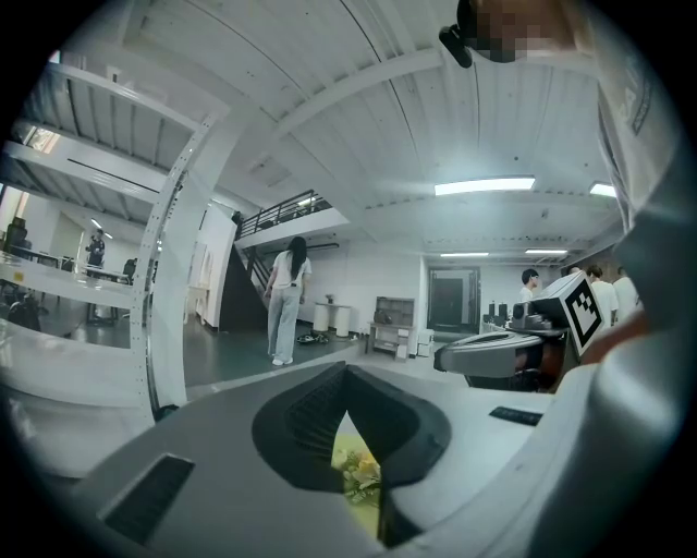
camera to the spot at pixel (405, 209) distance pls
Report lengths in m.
2.84
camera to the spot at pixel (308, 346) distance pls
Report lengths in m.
2.73
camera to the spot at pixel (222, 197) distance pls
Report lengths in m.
5.78
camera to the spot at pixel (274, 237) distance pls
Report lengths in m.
4.39
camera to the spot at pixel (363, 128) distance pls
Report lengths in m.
1.38
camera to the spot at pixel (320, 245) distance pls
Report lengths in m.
4.42
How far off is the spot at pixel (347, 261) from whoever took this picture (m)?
4.47
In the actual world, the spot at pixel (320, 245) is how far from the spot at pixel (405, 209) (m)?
2.45
